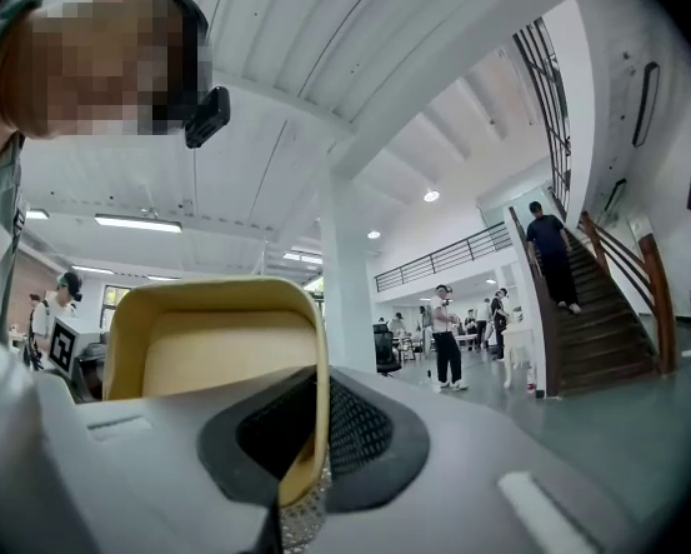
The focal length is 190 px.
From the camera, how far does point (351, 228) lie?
4.721 feet

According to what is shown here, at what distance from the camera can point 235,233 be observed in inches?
96.57

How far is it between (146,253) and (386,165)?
5.493m

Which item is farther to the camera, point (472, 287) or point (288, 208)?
point (472, 287)

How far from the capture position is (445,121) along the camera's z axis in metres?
3.393

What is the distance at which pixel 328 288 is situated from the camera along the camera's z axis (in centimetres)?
133.8

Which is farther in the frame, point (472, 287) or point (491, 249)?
point (472, 287)

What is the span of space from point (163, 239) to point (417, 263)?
679.4cm

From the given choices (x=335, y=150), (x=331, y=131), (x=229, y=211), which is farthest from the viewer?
(x=229, y=211)

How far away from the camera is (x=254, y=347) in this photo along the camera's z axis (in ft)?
0.429

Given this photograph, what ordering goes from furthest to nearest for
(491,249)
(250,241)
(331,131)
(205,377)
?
(491,249), (250,241), (331,131), (205,377)

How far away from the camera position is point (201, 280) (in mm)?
115

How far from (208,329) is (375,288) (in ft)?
23.487

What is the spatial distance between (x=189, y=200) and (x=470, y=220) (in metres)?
6.395

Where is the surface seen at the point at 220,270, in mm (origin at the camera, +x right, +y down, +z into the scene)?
(-2900, -149, 3867)

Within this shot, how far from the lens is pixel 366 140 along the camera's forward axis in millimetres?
1301

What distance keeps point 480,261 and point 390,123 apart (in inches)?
196.32

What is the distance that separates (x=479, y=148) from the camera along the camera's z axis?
413.7 centimetres

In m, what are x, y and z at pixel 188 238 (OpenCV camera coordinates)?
(-2.728, -0.692, 2.632)

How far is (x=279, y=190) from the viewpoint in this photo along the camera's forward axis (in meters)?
2.028

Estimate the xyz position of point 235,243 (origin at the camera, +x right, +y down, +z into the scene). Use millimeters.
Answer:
(-1973, -619, 3059)

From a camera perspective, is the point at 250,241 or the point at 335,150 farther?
the point at 250,241

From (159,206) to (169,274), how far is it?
2580mm
